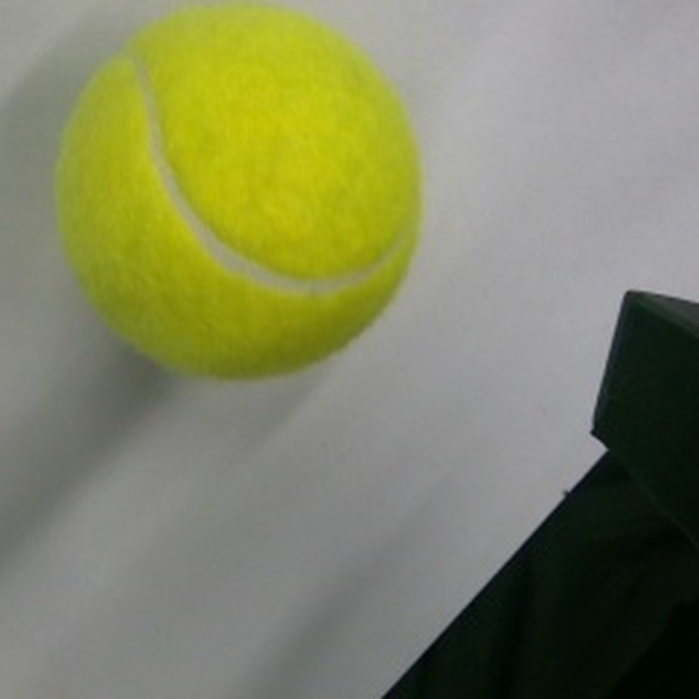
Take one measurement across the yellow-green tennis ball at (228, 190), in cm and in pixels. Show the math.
Actual size ≈ 6.0 cm
Opposite edges: (56, 190), (417, 190)
Apparent size = 417 - 56 = 361 px
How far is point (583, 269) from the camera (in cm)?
18.2
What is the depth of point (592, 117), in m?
0.17
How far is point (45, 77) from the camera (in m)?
0.14
